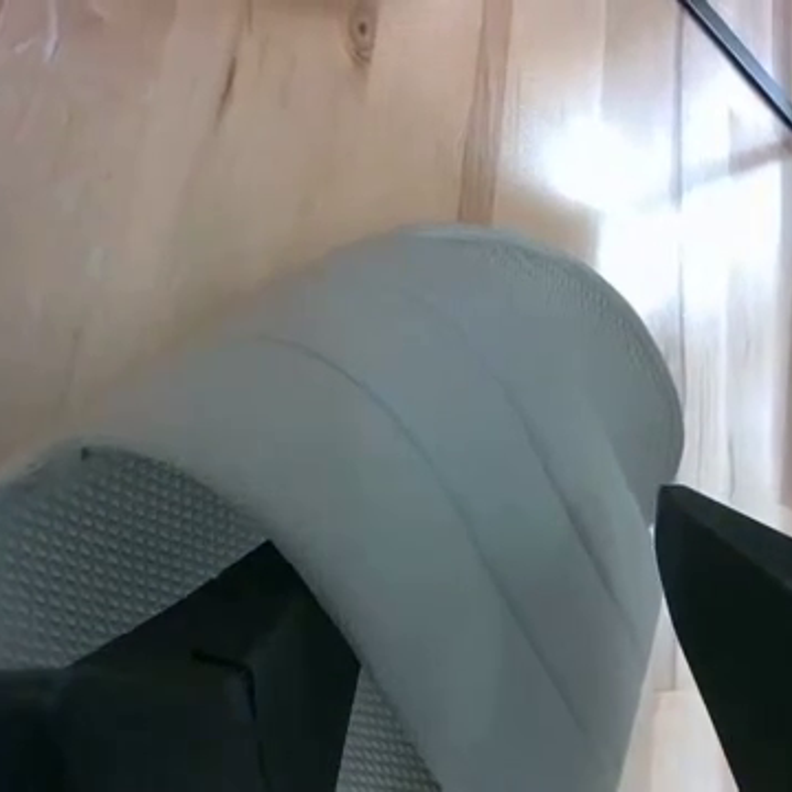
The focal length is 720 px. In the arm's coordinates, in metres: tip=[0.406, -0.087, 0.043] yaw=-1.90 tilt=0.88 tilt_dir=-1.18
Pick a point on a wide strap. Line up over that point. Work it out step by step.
Wide strap: pixel (469, 441)
Going straight down, the gripper lands at: (461, 514)
Gap right in the image ≈ 0.004 m
Gap up in the image ≈ 0.013 m
Image right, in the arm's axes = (cos(yaw), sin(yaw)) = (cos(-1.90), sin(-1.90)) = (-0.323, -0.946)
Image up, in the arm's axes = (-sin(yaw), cos(yaw)) = (0.946, -0.323)
Move = gap right · image right + gap up · image up = 0.004 · (-0.323, -0.946) + 0.013 · (0.946, -0.323) = (0.011, -0.008) m
New position = tip + move = (0.406, -0.087) + (0.011, -0.008) = (0.417, -0.095) m
Length of the move = √(0.011² + (-0.008)²) = 0.014 m
Lined up before moving (within 0.02 m)? 0.014 < 0.02, so yes
